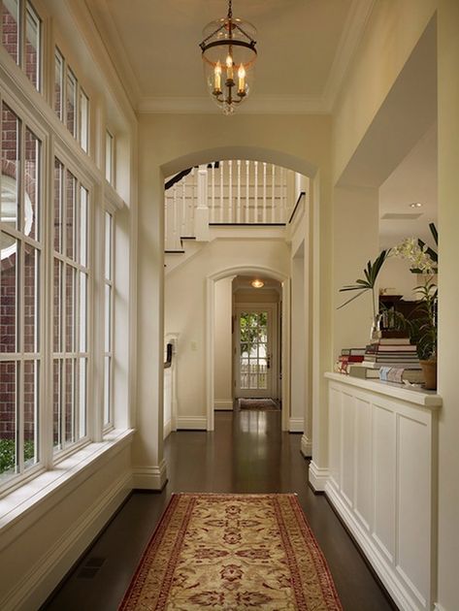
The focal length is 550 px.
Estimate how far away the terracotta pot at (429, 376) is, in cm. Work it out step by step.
Opposite edges: (428, 359), (431, 390)
Actual size ≈ 13.5 cm
Apparent size = √((431 - 428)² + (390 - 359)²) = 31 px
Depth = focal length · actual size / apparent size = 550 · 13.5 / 31 = 239.5 cm
